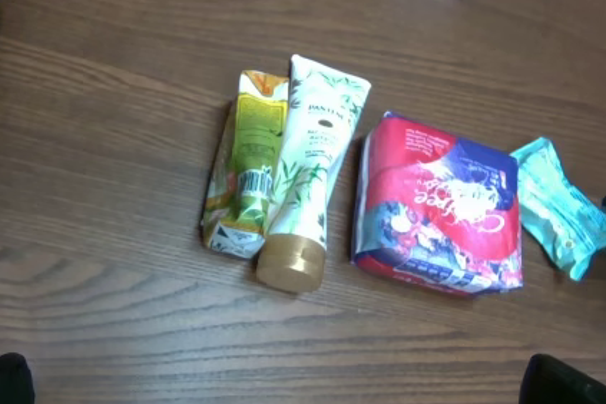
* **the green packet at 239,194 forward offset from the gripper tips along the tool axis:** 0.213 m
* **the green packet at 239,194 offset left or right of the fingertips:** 0.018 m left
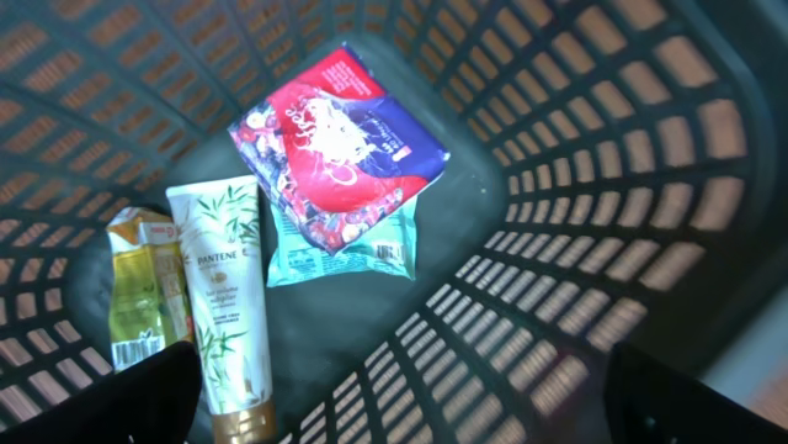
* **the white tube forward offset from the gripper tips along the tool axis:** 0.235 m
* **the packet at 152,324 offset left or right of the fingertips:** 0.177 m left
